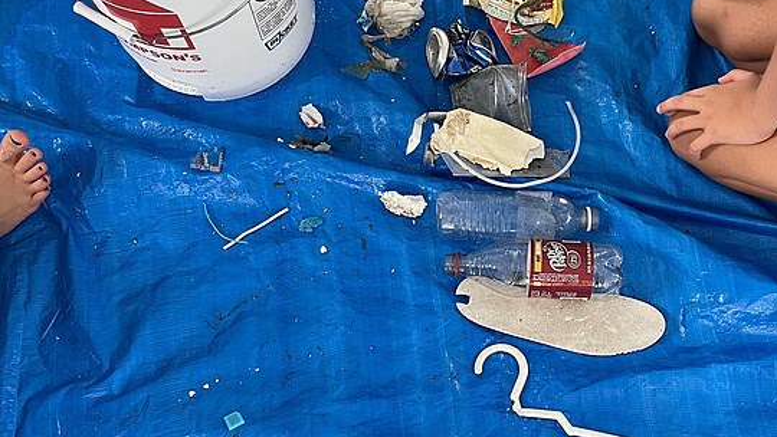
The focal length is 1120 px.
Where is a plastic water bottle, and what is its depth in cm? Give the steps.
Position in the image: (544, 266)
Edges: (445, 260), (619, 270)
Size in the image = sqrt((619 - 445)^2 + (270 - 260)^2) = 174 px
Physical size ≈ 22.3 cm
Depth = focal length * physical size / size in the image = 1120 * 22.3 / 174 = 143.5 cm
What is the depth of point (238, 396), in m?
1.41
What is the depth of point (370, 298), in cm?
145.5
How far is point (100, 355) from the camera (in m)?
1.42
